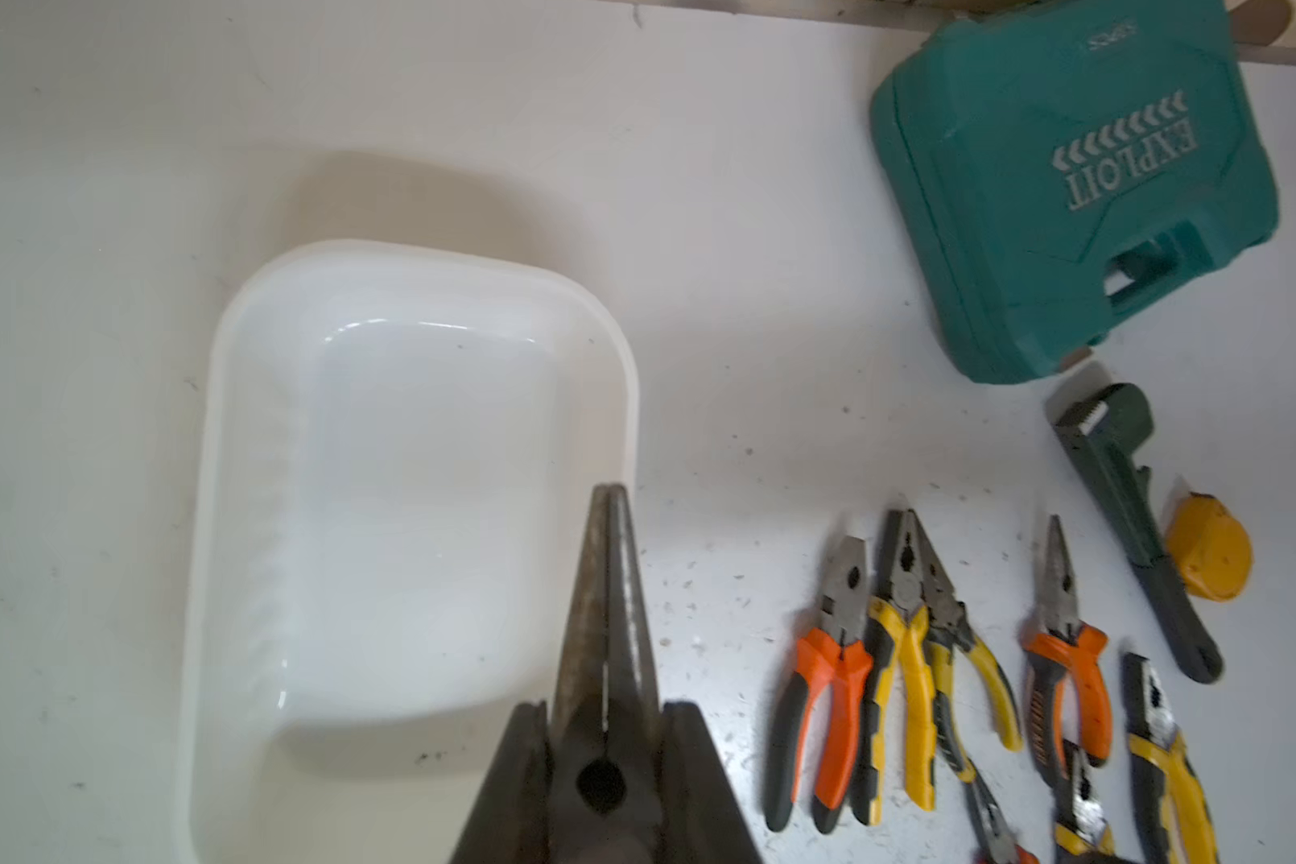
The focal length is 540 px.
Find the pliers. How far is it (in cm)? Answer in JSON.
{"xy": [1067, 643], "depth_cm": 35.7}
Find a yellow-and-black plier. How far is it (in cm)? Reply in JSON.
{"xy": [1174, 824], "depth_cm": 37.9}
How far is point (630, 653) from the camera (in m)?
0.076
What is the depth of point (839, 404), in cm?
33.4
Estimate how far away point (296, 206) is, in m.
0.263
